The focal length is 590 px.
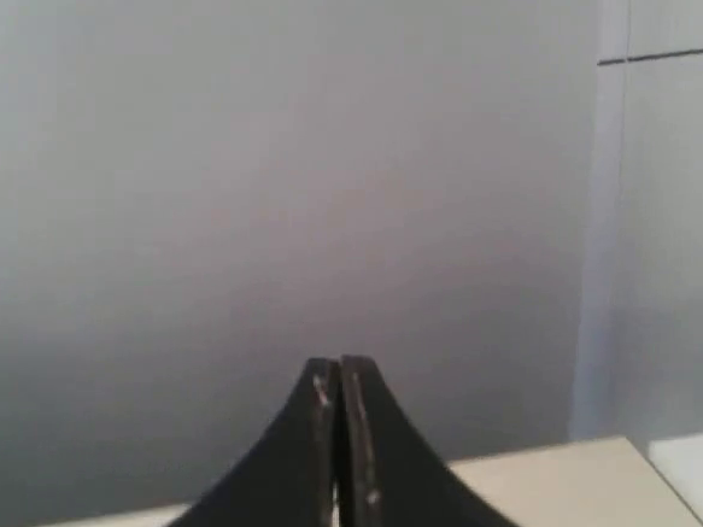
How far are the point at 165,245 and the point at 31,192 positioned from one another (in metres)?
0.156

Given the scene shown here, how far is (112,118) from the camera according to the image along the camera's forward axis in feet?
2.163

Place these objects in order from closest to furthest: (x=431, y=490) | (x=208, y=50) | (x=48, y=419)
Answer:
1. (x=431, y=490)
2. (x=208, y=50)
3. (x=48, y=419)

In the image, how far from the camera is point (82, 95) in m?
0.647

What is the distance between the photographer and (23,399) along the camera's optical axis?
2.484ft

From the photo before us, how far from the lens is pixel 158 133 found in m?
0.671

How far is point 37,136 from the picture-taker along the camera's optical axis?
2.147 ft

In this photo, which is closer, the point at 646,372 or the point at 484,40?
the point at 484,40

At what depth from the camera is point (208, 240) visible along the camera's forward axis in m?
0.721

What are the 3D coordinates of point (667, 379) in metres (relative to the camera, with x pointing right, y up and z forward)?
(0.434, -0.159, 0.835)

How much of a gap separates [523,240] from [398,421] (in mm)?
727

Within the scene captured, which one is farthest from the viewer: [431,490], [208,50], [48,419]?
[48,419]

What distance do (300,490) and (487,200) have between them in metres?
0.715

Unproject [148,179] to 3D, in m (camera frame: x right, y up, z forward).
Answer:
(-0.235, 0.098, 0.687)

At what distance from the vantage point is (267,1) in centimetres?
63.8

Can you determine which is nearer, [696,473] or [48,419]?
[696,473]

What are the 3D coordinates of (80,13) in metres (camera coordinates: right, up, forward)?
(-0.285, 0.262, 0.618)

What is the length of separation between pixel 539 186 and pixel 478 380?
0.932 feet

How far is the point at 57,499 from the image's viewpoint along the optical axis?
813 mm

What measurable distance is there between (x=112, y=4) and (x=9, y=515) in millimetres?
672

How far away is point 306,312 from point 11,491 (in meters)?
0.456

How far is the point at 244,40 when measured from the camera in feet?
2.128
